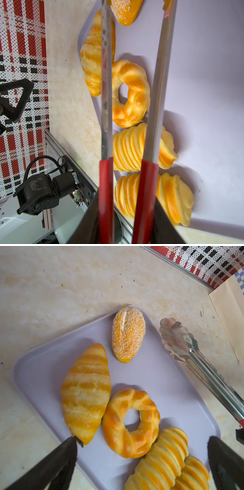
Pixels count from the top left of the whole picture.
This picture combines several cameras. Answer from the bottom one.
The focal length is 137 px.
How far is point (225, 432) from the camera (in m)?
0.38
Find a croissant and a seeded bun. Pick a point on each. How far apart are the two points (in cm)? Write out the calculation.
Croissant: pixel (86, 391), depth ~ 18.3 cm
Seeded bun: pixel (128, 334), depth ~ 24.0 cm
Gap across the image ~ 9.7 cm
Depth gap = 24.0 - 18.3 = 5.7 cm
Total distance = sqrt(gap across the image**2 + depth gap**2) = sqrt(9.7**2 + 5.7**2) = 11.3 cm
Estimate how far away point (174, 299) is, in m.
0.42
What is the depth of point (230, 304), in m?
0.49
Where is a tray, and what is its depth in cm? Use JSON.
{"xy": [166, 376], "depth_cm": 32.1}
